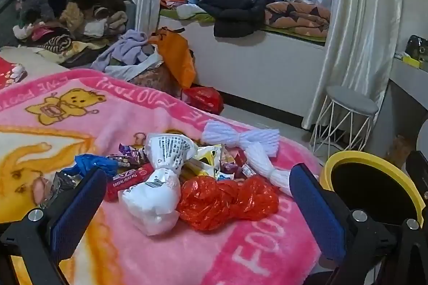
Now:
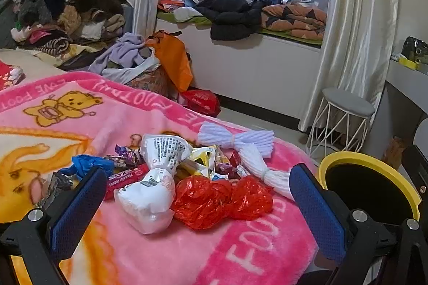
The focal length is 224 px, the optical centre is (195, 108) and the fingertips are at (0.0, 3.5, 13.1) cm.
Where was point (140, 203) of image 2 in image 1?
[145, 204]
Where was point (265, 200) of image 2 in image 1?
[271, 200]
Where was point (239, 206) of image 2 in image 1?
[245, 206]
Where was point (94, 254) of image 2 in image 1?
[98, 256]
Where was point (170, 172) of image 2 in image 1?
[175, 172]
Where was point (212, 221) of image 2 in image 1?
[218, 222]
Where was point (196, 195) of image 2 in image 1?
[202, 196]
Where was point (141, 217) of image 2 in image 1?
[146, 219]
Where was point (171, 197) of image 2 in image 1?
[177, 198]
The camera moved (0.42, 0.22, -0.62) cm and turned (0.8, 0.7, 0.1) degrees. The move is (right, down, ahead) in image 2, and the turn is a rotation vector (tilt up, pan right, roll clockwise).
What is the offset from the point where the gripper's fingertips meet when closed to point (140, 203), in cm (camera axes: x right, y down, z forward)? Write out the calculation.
Same point in image 1: (145, 204)
Lens distortion: too large to triangulate
Estimated depth ≈ 21.4 cm
Right of the camera ≈ -5.8 cm
Down from the camera ≈ 9.9 cm
From the fingertips = (right, down, depth) − fingertips = (-5.8, 9.9, 21.4) − (0.0, 3.5, 13.1) = (-5.8, 6.4, 8.3) cm
Between the fingers? no
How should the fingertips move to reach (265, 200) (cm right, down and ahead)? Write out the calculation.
Same point in image 1: (271, 200)
Lens distortion: too large to triangulate
Estimated depth ≈ 29.1 cm
Right of the camera ≈ 10.1 cm
Down from the camera ≈ 13.3 cm
From the fingertips = (right, down, depth) − fingertips = (10.1, 13.3, 29.1) − (0.0, 3.5, 13.1) = (10.1, 9.8, 16.0) cm
Between the fingers? no
